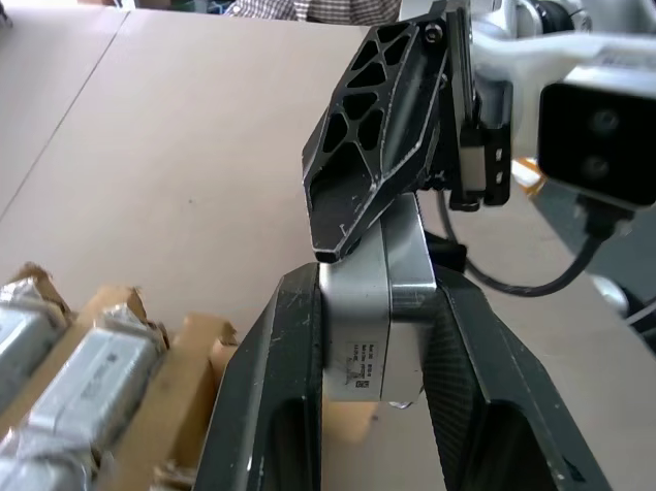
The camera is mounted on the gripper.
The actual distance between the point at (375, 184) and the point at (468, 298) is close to 3.0 cm.
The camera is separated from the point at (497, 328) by 6.9 cm.
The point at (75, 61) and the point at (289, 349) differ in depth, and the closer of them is the point at (289, 349).
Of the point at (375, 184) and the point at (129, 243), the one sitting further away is the point at (129, 243).
